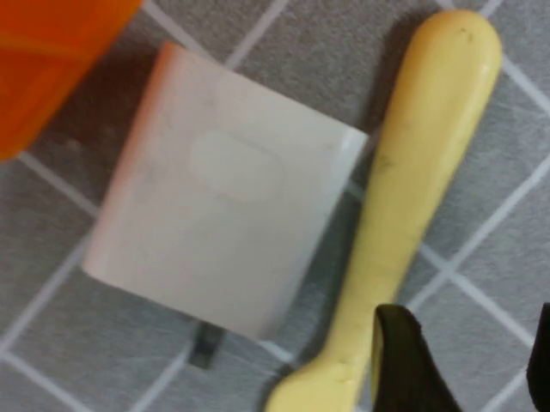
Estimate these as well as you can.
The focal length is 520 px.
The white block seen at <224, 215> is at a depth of 11 cm.
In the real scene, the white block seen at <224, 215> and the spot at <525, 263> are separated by 9 cm, point to point.
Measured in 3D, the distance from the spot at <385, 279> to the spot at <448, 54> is 6 cm.
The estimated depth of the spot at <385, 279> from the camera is 13 cm.
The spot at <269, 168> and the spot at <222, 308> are 3 cm apart.
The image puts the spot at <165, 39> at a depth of 12 cm.
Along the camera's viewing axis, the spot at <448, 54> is 12 cm out.
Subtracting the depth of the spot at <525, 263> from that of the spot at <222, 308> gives -3 cm.
